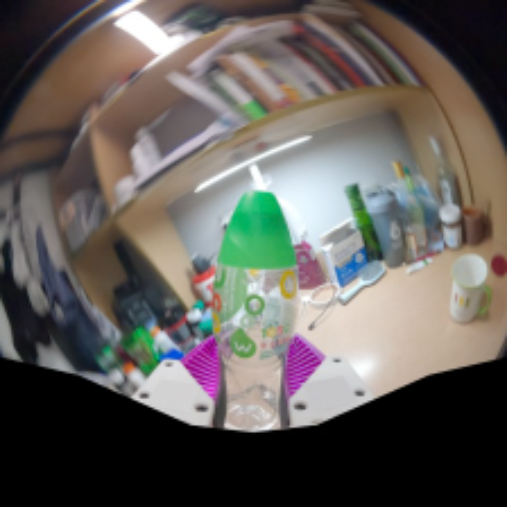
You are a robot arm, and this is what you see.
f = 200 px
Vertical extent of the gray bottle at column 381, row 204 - 209 mm
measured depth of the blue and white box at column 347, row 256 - 506 mm
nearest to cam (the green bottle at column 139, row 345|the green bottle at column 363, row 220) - the green bottle at column 139, row 345
